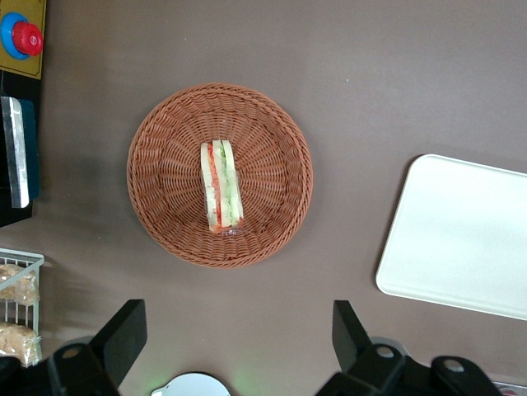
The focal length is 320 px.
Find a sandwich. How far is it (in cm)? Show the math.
Location: (221, 197)
Opposite edges: (204, 187), (237, 183)
Span in pixels = √((237 − 204)² + (187 − 183)²) = 33 px
Physical span ≈ 4.9 cm
Distance = focal length × physical span ÷ span in pixels = 320 × 4.9 ÷ 33 = 47.5 cm
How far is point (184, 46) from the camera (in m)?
0.507
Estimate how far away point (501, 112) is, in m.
0.523
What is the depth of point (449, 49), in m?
0.502
